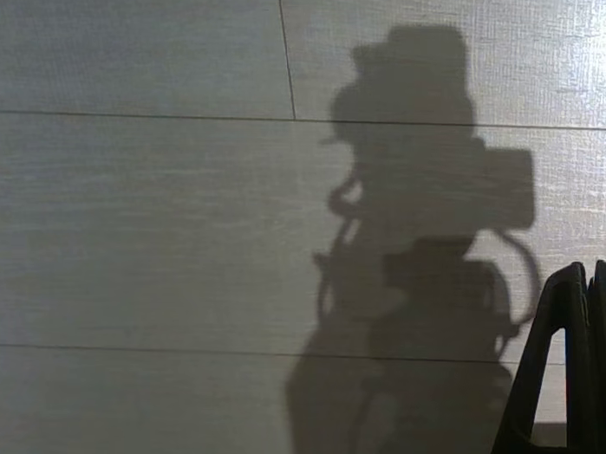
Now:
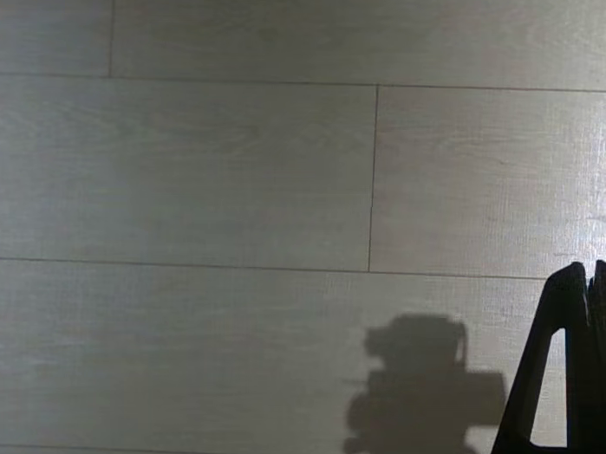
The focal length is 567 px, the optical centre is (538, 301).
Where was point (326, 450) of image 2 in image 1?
[289, 345]
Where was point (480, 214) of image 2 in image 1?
[446, 28]
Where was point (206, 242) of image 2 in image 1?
[53, 76]
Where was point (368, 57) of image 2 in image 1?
out of view
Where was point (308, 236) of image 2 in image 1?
[199, 67]
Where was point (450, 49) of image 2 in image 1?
out of view
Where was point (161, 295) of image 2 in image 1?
[17, 156]
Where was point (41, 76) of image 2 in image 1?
out of view
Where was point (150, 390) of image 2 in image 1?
[48, 278]
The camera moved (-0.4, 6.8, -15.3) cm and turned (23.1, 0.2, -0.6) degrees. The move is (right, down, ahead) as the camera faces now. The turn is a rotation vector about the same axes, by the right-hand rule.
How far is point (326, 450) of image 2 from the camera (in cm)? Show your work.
In image 1: (289, 345)
Lens distortion: small
With the camera's turn undone = (289, 345) rotated by (-23.1, -0.2, 0.6) degrees = (254, 594)
Disparity in y = 594 - 450 = 144 px
Pixels from centre = 594 - 301 = 293 px
Depth = (focal length * move down - pixels from centre * move ahead) / disparity = (567 * 6.8 - 293 * (-15.3)) / 144 = (3855.6 - (-4482.9)) / 144 = 8338.5 / 144 = 57.9 cm
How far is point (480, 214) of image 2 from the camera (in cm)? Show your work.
In image 1: (446, 28)
Lens distortion: small
With the camera's turn undone = (446, 28) rotated by (-23.1, -0.2, 0.6) degrees = (455, 274)
Disparity in y = 274 - 214 = 60 px
Pixels from centre = 274 - 301 = -27 px
Depth = (focal length * move down - pixels from centre * move ahead) / disparity = (567 * 6.8 - (-27) * (-15.3)) / 60 = (3855.6 - 413.1) / 60 = 3442.5 / 60 = 57.4 cm
